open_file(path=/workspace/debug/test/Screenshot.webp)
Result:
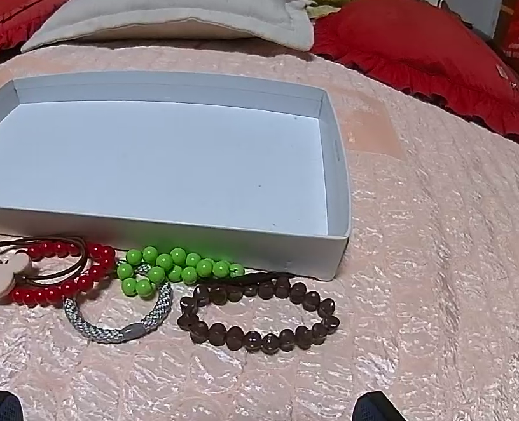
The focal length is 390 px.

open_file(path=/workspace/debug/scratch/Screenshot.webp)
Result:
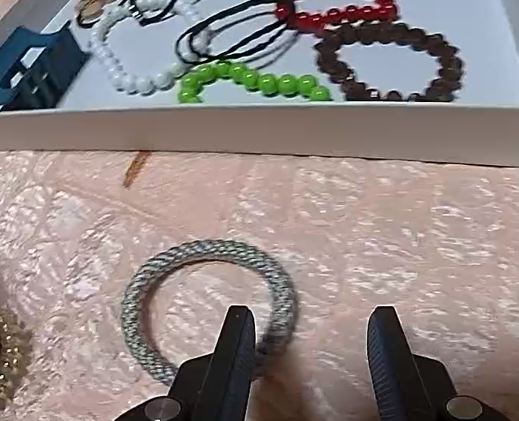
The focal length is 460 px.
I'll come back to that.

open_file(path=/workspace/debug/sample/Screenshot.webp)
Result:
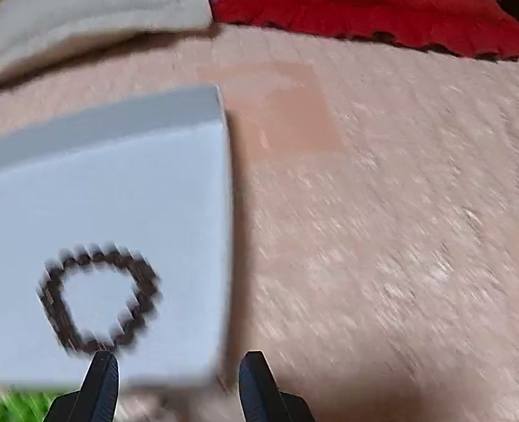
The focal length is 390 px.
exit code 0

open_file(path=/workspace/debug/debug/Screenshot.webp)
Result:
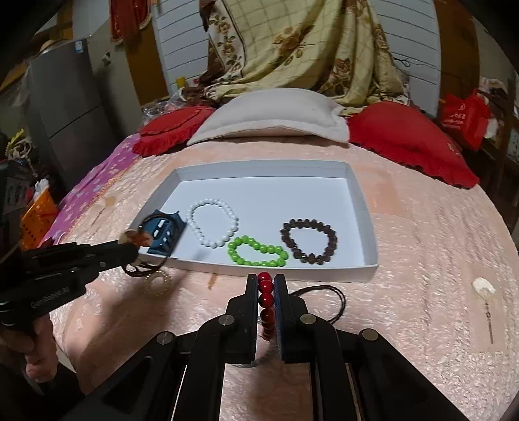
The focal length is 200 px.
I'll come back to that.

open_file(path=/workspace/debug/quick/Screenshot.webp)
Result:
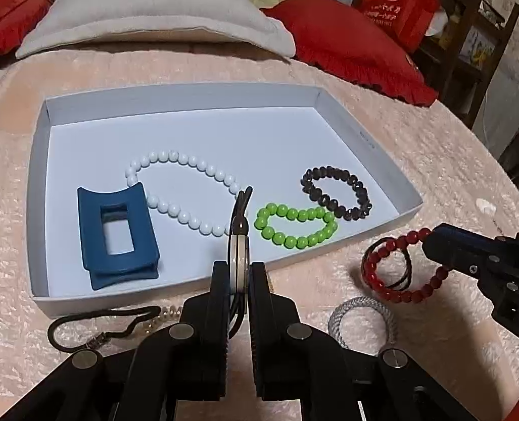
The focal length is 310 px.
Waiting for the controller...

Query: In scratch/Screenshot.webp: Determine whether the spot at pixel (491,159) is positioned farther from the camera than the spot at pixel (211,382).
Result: yes
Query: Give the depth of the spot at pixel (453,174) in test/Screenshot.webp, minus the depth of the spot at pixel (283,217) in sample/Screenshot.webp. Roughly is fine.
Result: 12cm
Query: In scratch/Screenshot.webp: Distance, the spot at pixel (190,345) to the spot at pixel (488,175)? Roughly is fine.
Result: 13cm
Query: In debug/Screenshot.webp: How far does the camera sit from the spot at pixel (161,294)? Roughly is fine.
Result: 22cm
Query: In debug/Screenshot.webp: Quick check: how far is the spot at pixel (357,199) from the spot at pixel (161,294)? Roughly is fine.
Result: 29cm
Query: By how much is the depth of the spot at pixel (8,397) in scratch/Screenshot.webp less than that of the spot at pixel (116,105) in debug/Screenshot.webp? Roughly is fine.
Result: 103cm
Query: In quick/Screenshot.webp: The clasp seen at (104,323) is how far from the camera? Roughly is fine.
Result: 17cm
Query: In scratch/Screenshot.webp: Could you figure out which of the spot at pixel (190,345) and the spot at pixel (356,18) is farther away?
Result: the spot at pixel (356,18)
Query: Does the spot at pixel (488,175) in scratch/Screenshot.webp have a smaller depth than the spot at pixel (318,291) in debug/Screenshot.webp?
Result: yes
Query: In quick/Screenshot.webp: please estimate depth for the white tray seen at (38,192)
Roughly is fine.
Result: 19cm
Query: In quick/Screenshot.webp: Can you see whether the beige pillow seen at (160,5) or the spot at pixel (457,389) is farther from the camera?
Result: the beige pillow seen at (160,5)
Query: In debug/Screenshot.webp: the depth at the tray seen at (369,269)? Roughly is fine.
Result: 18cm
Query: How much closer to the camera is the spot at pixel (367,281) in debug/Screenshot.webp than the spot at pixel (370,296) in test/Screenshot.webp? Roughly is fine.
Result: 3cm
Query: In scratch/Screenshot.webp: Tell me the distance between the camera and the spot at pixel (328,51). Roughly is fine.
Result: 21cm
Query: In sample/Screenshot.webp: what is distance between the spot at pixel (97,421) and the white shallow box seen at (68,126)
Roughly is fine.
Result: 28cm
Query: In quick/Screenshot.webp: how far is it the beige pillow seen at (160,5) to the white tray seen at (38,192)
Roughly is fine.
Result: 33cm
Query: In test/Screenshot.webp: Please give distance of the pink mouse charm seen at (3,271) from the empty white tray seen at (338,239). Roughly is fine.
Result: 19cm
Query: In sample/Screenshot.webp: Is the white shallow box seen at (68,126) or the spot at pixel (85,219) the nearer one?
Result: the spot at pixel (85,219)
